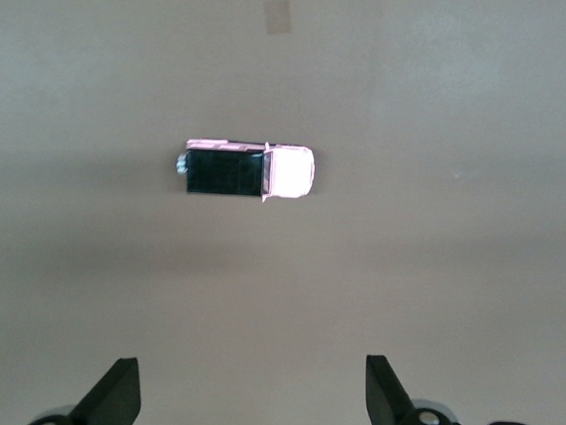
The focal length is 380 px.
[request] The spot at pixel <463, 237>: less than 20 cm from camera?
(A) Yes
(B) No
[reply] B
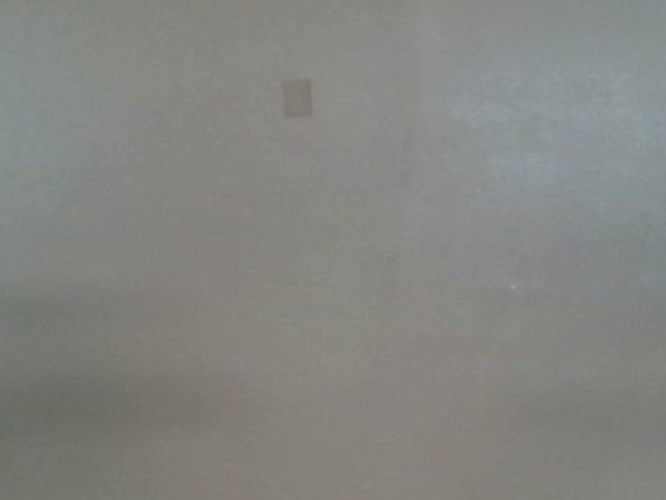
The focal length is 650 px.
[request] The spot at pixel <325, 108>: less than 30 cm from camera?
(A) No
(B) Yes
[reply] A
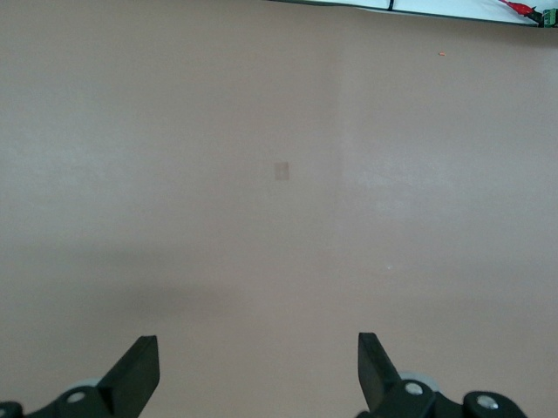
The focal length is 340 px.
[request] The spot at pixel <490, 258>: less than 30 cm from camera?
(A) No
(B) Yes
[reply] A
